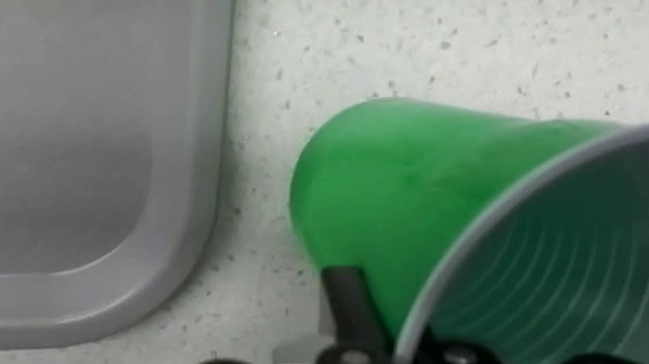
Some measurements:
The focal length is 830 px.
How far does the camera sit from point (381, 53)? 27.6 cm
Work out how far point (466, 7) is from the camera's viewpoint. 27.8 cm
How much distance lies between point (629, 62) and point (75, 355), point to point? 21.7 cm
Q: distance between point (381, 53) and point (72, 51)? 9.8 cm
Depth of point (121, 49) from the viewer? 24.9 cm
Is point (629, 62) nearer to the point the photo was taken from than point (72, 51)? no
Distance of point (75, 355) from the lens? 28.9 cm
